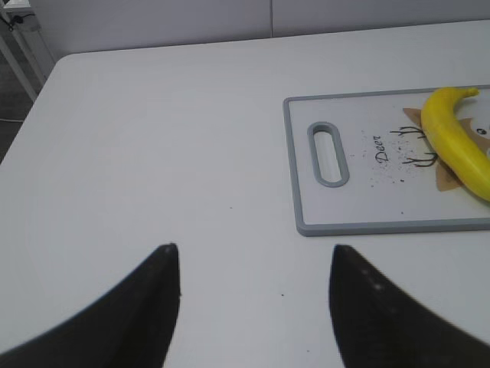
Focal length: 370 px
Query: how much further forward from the gripper tips to the board at pixel <368, 222>
Report lengths in inches.
Result: 10.0 inches or so.
Query: With respect to the gripper, is the board at pixel <368, 222> located on the left or on the right?
Result: Going by the photo, right.
